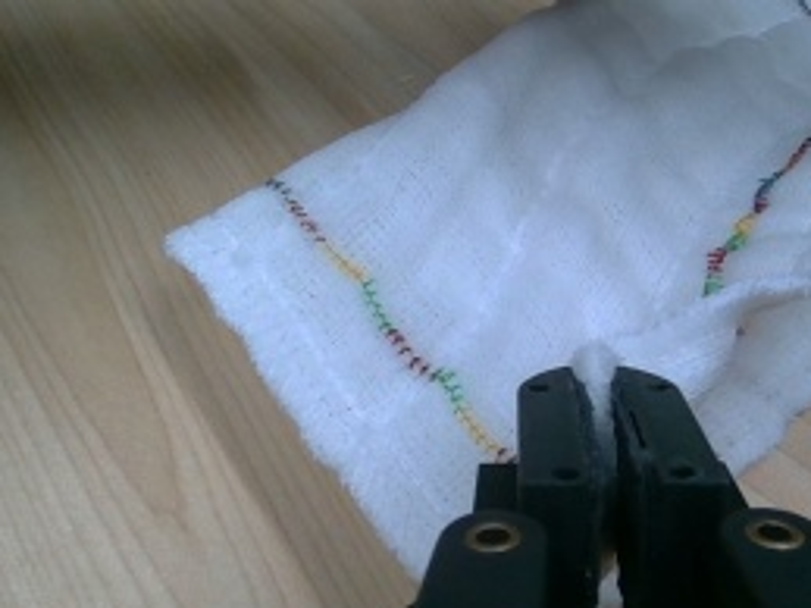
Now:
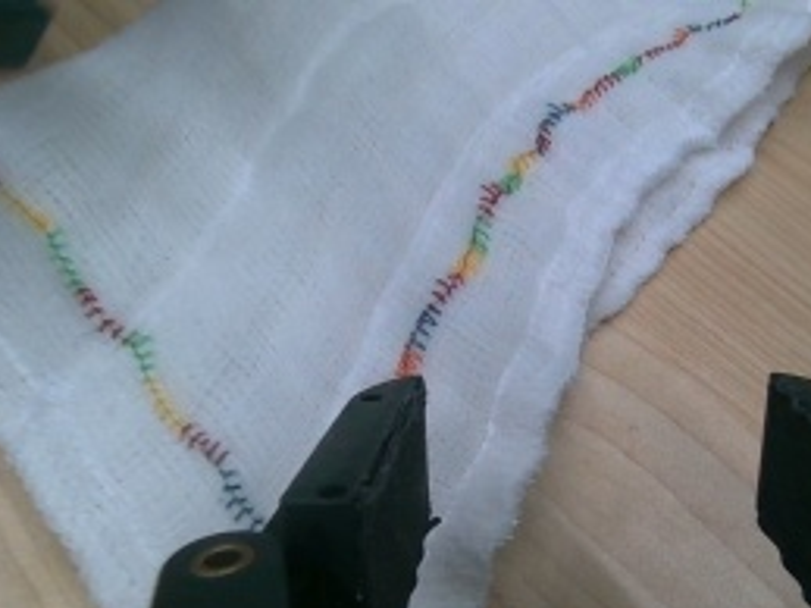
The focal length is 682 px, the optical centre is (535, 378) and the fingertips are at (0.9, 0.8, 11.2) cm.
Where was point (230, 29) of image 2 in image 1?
[511, 101]
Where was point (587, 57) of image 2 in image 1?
[782, 141]
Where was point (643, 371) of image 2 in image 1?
out of view
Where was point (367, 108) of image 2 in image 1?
[616, 176]
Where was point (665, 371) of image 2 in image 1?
out of view
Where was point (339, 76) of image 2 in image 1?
[595, 151]
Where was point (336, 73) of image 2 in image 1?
[592, 149]
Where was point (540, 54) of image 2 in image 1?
[747, 141]
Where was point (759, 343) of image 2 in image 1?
out of view
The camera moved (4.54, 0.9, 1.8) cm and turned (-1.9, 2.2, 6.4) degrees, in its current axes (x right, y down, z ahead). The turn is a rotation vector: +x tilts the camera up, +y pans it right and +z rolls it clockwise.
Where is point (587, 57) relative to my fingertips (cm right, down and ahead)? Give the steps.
Match in image 1: (782, 141)
Lens distortion: small
Corrected for the turn = (782, 141) rotated by (1.9, -2.2, -6.4) degrees = (727, 94)
Parallax in x = 727 - 587 = 140 px
Pixels from centre = 727 - 535 = 192 px
Depth = (focal length * move right - pixels from centre * move ahead) / parallax = (682 * 4.54 - 192 * 1.8) / 140 = (3096.28 - 345.6) / 140 = 2750.68 / 140 = 19.6 cm
Right of the camera = (x - centre x) * depth / focal length = (587 - 535) * 19.6 / 682 = 1.5 cm
Down from the camera = (y - centre y) * depth / focal length = (57 - 378) * 19.6 / 682 = -9.2 cm
Offset = (right, down, depth) - fingertips = (1.5, -9.2, 19.6) - (0.9, 0.8, 11.2) = (0.6, -10.0, 8.4) cm
Between the fingers? no
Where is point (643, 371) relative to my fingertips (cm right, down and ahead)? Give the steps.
Match in image 1: out of view, so can't triangulate
Depth by eye: about 15.6 cm
Right of the camera = (x - centre x) * depth / focal length = (643 - 535) * 15.6 / 682 = 2.5 cm
Down from the camera = (y - centre y) * depth / focal length = (371 - 378) * 15.6 / 682 = -0.2 cm
Offset = (right, down, depth) - fingertips = (2.5, -0.2, 15.6) - (0.9, 0.8, 11.2) = (1.6, -1.0, 4.4) cm
Between the fingers? no
